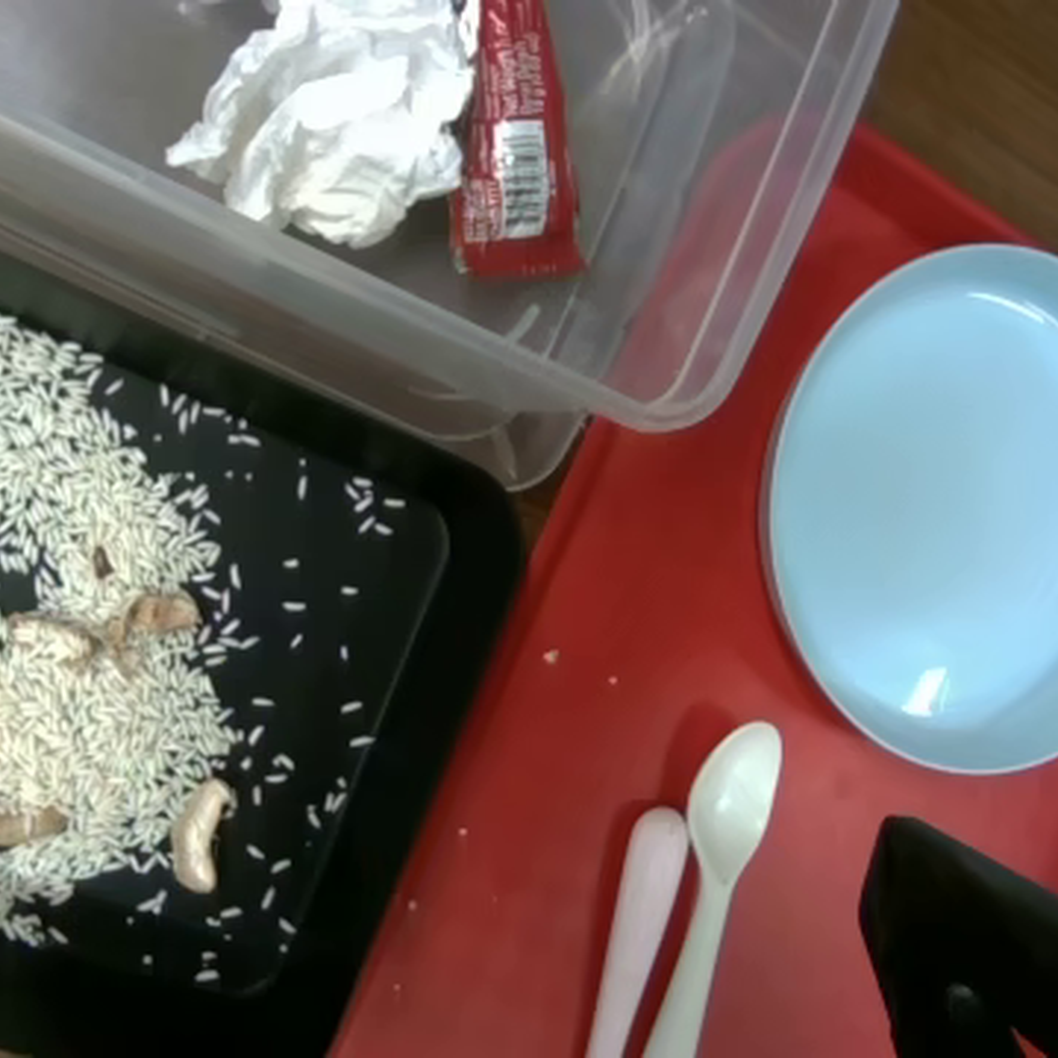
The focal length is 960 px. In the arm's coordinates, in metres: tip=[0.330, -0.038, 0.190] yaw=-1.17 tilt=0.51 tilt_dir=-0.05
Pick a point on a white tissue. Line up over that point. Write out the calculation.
White tissue: at (321, 136)
Going straight down, the gripper lands at: (247, 643)
Error right in the picture ≈ 0.016 m
Error up in the picture ≈ 0.142 m
Picture right, in the arm's axes = (cos(yaw), sin(yaw)) = (cos(-1.17), sin(-1.17)) = (0.390, -0.921)
Picture up, in the arm's axes = (-sin(yaw), cos(yaw)) = (0.921, 0.390)
Move = error right × picture right + error up × picture up = 0.016 × (0.390, -0.921) + 0.142 × (0.921, 0.390) = (0.137, 0.041) m
Target = tip + move = (0.330, -0.038) + (0.137, 0.041) = (0.467, 0.003) m
Distance to move = √(0.137² + 0.041²) = 0.143 m
Lined up already (within 0.02 m)? 0.143 ≥ 0.02, so no
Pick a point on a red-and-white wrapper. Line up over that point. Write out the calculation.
Red-and-white wrapper: at (515, 201)
Going straight down, the gripper lands at: (247, 643)
Error right in the picture ≈ 0.074 m
Error up in the picture ≈ 0.131 m
Picture right, in the arm's axes = (cos(yaw), sin(yaw)) = (cos(-1.17), sin(-1.17)) = (0.390, -0.921)
Picture up, in the arm's axes = (-sin(yaw), cos(yaw)) = (0.921, 0.390)
Move = error right × picture right + error up × picture up = 0.074 × (0.390, -0.921) + 0.131 × (0.921, 0.390) = (0.150, -0.017) m
Target = tip + move = (0.330, -0.038) + (0.150, -0.017) = (0.480, -0.055) m
Distance to move = √(0.150² + (-0.017)²) = 0.151 m
Lined up already (within 0.02 m)? 0.151 ≥ 0.02, so no
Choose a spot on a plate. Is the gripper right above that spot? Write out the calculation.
Plate: at (985, 512)
Going straight down, the gripper lands at: (247, 643)
Error right in the picture ≈ 0.272 m
Error up in the picture ≈ 0.044 m
Picture right, in the arm's axes = (cos(yaw), sin(yaw)) = (cos(-1.17), sin(-1.17)) = (0.390, -0.921)
Picture up, in the arm's axes = (-sin(yaw), cos(yaw)) = (0.921, 0.390)
Move = error right × picture right + error up × picture up = 0.272 × (0.390, -0.921) + 0.044 × (0.921, 0.390) = (0.147, -0.233) m
Target = tip + move = (0.330, -0.038) + (0.147, -0.233) = (0.477, -0.271) m
Distance to move = √(0.147² + (-0.233)²) = 0.275 m
Lined up (within 0.02 m)? 0.275 ≥ 0.02, so no
